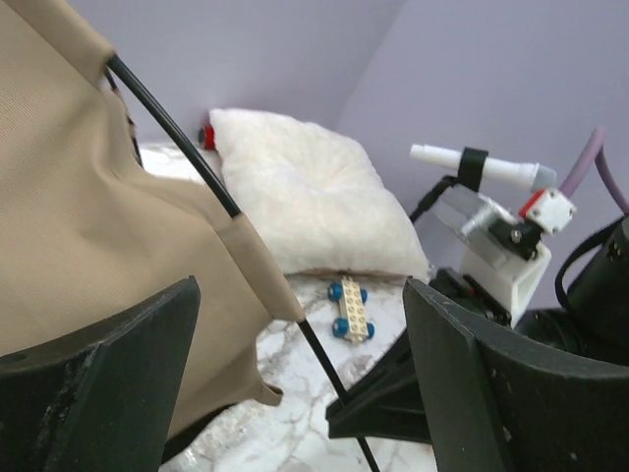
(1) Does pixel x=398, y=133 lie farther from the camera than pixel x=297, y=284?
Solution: yes
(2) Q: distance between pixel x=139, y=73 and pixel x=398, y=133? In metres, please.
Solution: 0.537 m
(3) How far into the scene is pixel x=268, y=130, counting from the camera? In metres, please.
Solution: 0.673 m
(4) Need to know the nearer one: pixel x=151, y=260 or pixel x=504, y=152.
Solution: pixel x=151, y=260
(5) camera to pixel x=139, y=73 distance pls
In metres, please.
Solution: 0.578 m
